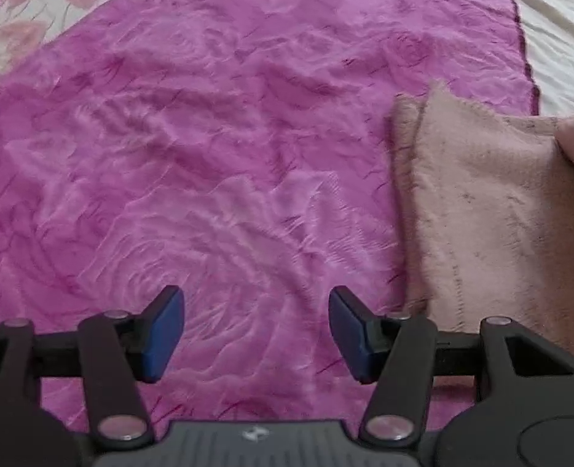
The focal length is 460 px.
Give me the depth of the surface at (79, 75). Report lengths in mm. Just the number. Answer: 293
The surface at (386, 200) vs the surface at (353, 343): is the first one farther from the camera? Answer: Yep.
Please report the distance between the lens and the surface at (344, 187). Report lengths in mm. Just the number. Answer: 268
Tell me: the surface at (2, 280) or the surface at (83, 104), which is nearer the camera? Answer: surface at (2, 280)
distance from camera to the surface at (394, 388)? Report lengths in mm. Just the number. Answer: 73
